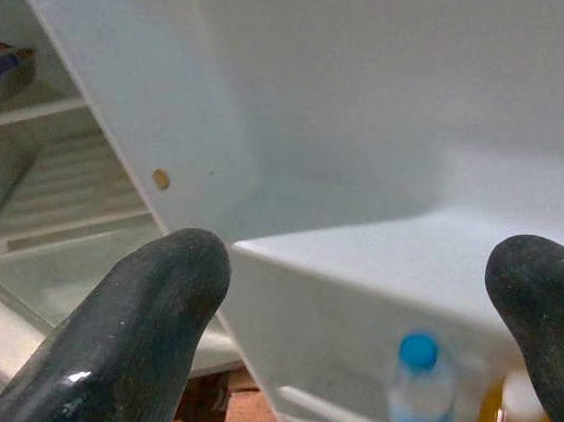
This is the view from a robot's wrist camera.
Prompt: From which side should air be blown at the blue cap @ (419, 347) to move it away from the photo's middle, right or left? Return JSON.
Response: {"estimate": "left"}

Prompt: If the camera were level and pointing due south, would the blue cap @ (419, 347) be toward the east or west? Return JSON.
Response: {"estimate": "west"}

